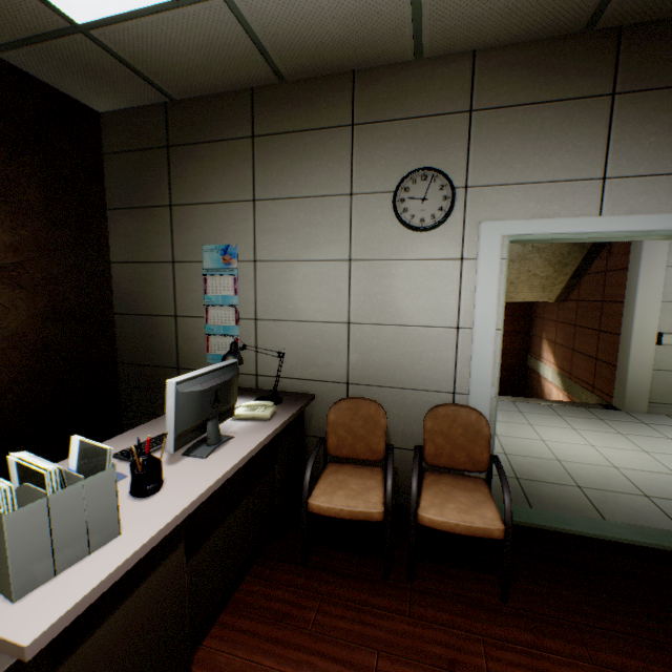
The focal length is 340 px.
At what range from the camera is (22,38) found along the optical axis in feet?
7.06

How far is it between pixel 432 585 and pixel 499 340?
160 centimetres

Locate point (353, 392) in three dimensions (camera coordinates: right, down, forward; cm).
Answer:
(14, 45, 272)

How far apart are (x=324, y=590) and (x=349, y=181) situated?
2699 millimetres

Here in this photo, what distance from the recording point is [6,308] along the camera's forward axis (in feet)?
7.98

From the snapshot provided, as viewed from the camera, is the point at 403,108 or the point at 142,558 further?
the point at 403,108

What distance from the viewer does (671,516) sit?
8.57 ft

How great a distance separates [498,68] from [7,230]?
11.7 feet

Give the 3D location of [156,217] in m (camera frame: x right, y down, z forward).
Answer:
(-1.61, -1.06, 3.01)

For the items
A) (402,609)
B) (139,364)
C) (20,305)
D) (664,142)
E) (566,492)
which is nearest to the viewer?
(402,609)

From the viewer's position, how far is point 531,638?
167 centimetres

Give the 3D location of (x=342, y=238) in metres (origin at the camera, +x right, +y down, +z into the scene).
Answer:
(0.05, -0.75, 2.59)

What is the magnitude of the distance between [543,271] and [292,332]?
5.93 meters

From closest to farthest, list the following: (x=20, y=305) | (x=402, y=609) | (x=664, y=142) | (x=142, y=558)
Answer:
(x=142, y=558) < (x=402, y=609) < (x=664, y=142) < (x=20, y=305)

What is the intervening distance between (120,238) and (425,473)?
334 centimetres

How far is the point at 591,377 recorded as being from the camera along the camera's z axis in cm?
600

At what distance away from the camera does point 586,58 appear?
81.4 inches

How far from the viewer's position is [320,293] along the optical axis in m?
2.69

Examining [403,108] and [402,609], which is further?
[403,108]

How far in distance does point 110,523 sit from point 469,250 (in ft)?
7.98

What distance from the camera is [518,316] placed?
32.0 feet

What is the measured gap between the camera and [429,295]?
97.3 inches

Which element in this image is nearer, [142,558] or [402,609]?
[142,558]
